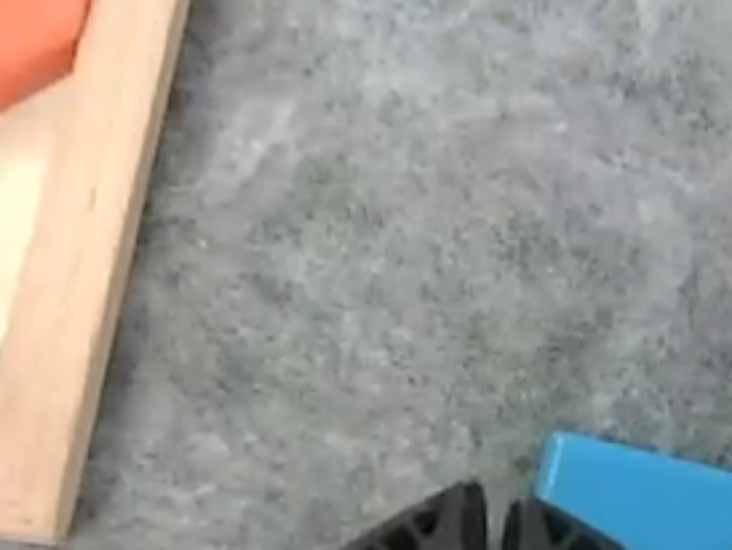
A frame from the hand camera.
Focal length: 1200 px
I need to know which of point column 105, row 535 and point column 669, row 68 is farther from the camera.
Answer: Point column 669, row 68 lies farther out.
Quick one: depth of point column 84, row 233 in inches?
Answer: 6.0 inches or so.
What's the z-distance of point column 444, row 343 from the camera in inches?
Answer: 6.3 inches, roughly.
